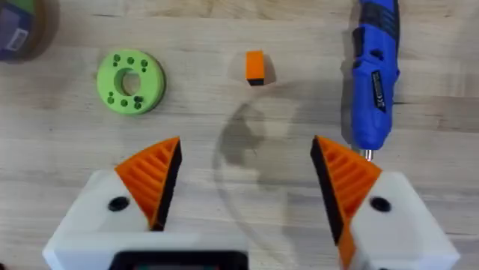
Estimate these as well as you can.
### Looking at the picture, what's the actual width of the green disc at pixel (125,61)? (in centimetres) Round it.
around 9 centimetres

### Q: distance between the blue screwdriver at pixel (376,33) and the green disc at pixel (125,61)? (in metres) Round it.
around 0.32 metres

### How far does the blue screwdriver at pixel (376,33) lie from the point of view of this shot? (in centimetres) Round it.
around 33 centimetres

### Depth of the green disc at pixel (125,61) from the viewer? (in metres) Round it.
around 0.37 metres

